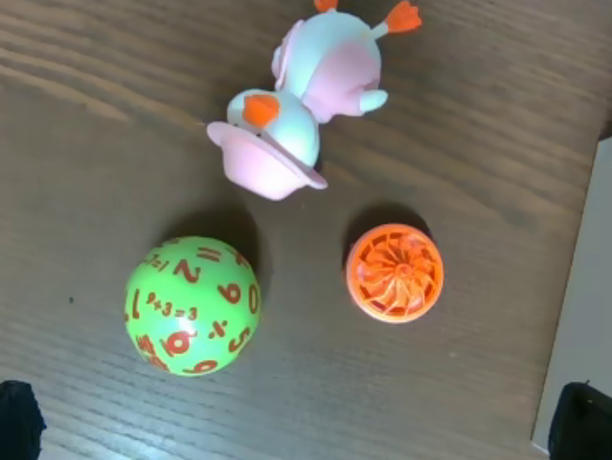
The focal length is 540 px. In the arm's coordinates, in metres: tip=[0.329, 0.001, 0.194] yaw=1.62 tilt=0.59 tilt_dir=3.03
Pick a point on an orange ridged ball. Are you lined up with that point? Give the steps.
Orange ridged ball: at (395, 269)
Going straight down, the gripper lands at: (247, 338)
Gap right in the image ≈ 0.077 m
Gap up in the image ≈ 0.032 m
Image right, in the arm's axes = (cos(yaw), sin(yaw)) = (cos(1.62), sin(1.62)) = (-0.049, 0.999)
Image up, in the arm's axes = (-sin(yaw), cos(yaw)) = (-0.999, -0.049)
Move = gap right × image right + gap up × image up = 0.077 × (-0.049, 0.999) + 0.032 × (-0.999, -0.049) = (-0.036, 0.075) m
Target = tip + move = (0.329, 0.001) + (-0.036, 0.075) = (0.293, 0.076) m
Length of the move = √((-0.036)² + 0.075²) = 0.083 m
Lined up (within 0.02 m)? 0.083 ≥ 0.02, so no
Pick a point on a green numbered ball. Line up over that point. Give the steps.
Green numbered ball: at (193, 308)
Going straight down, the gripper lands at: (247, 338)
Gap right in the image ≈ -0.023 m
Gap up in the image ≈ 0.014 m
Image right, in the arm's axes = (cos(yaw), sin(yaw)) = (cos(1.62), sin(1.62)) = (-0.049, 0.999)
Image up, in the arm's axes = (-sin(yaw), cos(yaw)) = (-0.999, -0.049)
Move = gap right × image right + gap up × image up = -0.023 × (-0.049, 0.999) + 0.014 × (-0.999, -0.049) = (-0.013, -0.024) m
Target = tip + move = (0.329, 0.001) + (-0.013, -0.024) = (0.316, -0.023) m
Length of the move = √((-0.013)² + (-0.024)²) = 0.027 m
Already lined up (within 0.02 m)? 0.027 ≥ 0.02, so no
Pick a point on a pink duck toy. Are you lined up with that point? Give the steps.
Pink duck toy: at (299, 105)
Going straight down, the gripper lands at: (247, 338)
Gap right in the image ≈ 0.025 m
Gap up in the image ≈ 0.112 m
Image right, in the arm's axes = (cos(yaw), sin(yaw)) = (cos(1.62), sin(1.62)) = (-0.049, 0.999)
Image up, in the arm's axes = (-sin(yaw), cos(yaw)) = (-0.999, -0.049)
Move = gap right × image right + gap up × image up = 0.025 × (-0.049, 0.999) + 0.112 × (-0.999, -0.049) = (-0.113, 0.019) m
Target = tip + move = (0.329, 0.001) + (-0.113, 0.019) = (0.216, 0.020) m
Length of the move = √((-0.113)² + 0.019²) = 0.115 m
Lined up (within 0.02 m)? 0.115 ≥ 0.02, so no
